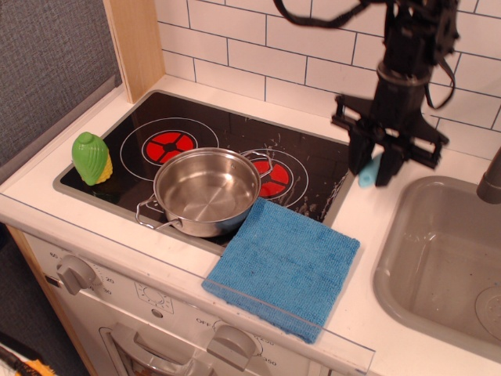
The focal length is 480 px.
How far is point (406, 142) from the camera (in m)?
0.40
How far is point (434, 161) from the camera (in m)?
0.39
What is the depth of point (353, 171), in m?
0.44
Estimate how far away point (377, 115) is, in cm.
39.7
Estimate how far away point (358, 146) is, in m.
0.42
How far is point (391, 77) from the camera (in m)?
0.36
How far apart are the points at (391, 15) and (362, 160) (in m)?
0.14
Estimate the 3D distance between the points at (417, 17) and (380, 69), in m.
0.05
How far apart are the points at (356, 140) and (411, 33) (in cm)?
10.7
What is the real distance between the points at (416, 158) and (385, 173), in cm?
3.0
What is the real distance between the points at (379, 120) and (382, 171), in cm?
4.8
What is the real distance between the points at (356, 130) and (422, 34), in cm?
10.0
